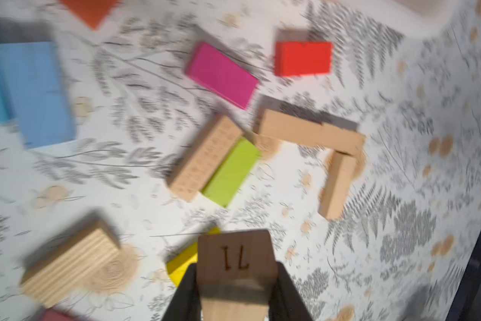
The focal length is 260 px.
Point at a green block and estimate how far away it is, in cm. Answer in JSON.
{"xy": [224, 184], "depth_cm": 23.0}
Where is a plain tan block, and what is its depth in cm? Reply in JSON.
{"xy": [90, 249], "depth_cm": 19.1}
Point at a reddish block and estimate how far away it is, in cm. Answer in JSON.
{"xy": [300, 59], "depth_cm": 23.6}
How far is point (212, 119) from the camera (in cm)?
22.7
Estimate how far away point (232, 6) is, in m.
0.213
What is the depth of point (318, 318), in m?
0.364
